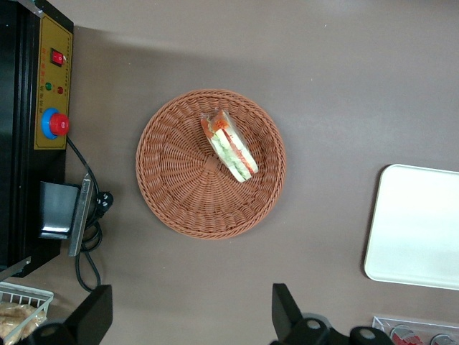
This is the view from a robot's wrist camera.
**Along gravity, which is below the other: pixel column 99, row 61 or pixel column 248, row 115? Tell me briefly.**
It's pixel column 99, row 61.

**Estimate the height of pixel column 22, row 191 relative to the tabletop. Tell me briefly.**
It's 12.2 centimetres up.

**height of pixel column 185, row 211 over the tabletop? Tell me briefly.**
Its height is 1.9 centimetres.

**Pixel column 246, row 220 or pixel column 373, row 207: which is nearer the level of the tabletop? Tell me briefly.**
It's pixel column 373, row 207.

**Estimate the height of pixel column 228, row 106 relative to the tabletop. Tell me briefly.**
It's 3.5 centimetres up.

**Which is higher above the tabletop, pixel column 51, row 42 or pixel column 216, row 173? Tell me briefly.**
It's pixel column 51, row 42.

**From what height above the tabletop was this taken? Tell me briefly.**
It's 59.2 centimetres up.

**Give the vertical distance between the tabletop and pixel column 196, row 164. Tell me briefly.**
It's 1.7 centimetres up.

